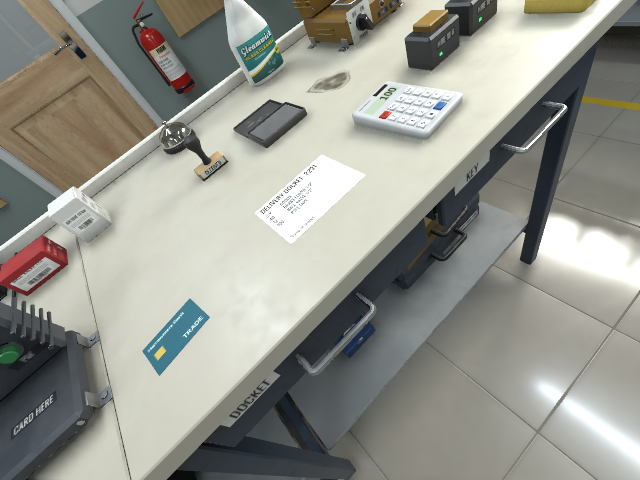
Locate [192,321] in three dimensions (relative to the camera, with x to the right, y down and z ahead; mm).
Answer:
(-165, 105, 403)

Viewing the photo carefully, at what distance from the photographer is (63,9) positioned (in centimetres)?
177.4

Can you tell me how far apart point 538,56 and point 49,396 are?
0.806m

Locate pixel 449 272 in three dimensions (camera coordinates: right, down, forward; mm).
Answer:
(423, 106, 1021)

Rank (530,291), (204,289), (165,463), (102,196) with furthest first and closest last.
(530,291), (102,196), (204,289), (165,463)

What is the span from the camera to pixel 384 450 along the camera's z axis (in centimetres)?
98.5

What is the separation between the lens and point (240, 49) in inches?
28.25

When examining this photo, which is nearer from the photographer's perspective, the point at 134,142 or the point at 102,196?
the point at 102,196

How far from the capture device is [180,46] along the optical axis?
219.9 centimetres

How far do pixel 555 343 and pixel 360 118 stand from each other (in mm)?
985

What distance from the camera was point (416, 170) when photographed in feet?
1.380

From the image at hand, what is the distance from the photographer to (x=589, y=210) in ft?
3.947

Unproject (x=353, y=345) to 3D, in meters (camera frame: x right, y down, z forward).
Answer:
(0.101, 0.320, 0.946)

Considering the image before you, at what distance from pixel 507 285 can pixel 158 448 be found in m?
1.189

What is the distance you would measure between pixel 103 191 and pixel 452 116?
77.5 centimetres

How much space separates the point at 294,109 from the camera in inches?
24.36

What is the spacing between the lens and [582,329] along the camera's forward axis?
3.237 ft

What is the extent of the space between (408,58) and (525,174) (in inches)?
44.49

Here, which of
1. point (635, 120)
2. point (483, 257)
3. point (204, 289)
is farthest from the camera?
point (635, 120)

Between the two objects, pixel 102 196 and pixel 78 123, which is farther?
pixel 78 123

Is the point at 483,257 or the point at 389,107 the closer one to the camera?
the point at 389,107

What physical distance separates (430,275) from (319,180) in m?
0.700

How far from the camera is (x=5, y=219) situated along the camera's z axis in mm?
2050
